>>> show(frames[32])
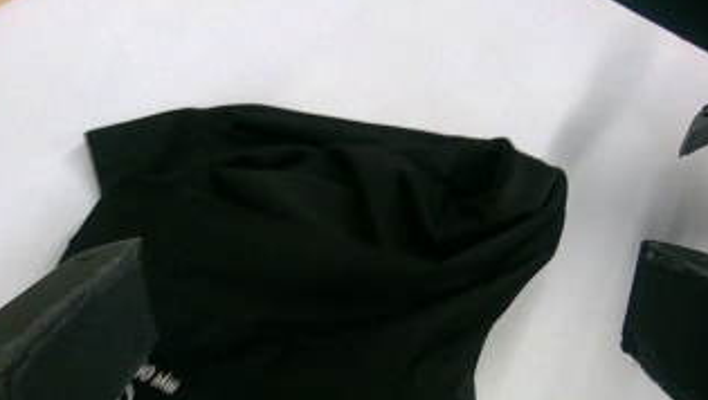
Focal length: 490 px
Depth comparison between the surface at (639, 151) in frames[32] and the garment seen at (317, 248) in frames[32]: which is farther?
That would be the surface at (639, 151) in frames[32].
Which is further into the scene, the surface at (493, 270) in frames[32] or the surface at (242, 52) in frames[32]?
My answer is the surface at (242, 52) in frames[32].
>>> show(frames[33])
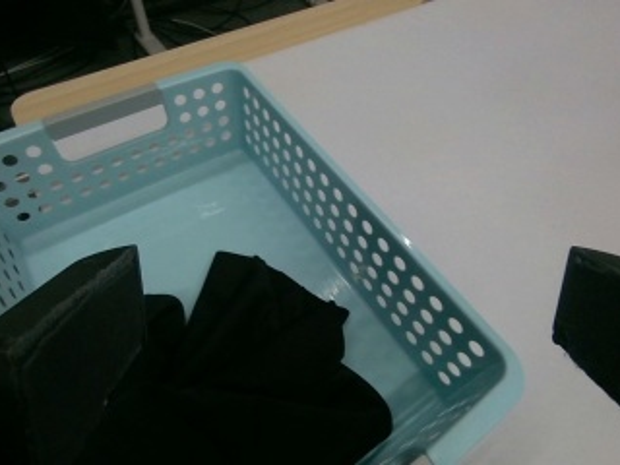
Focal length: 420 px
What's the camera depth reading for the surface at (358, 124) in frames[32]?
30 cm, roughly.
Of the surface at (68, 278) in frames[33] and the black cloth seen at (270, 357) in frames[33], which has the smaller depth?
The nearer one is the surface at (68, 278) in frames[33].
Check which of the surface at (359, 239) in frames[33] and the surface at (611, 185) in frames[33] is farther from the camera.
The surface at (611, 185) in frames[33] lies farther out.
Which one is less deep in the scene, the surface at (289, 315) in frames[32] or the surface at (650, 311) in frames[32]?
Going with the surface at (650, 311) in frames[32].
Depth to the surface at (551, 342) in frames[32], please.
Estimated at 26 cm.
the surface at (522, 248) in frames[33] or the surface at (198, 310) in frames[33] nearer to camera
Should be the surface at (198, 310) in frames[33].
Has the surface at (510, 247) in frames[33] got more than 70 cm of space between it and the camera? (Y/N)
N
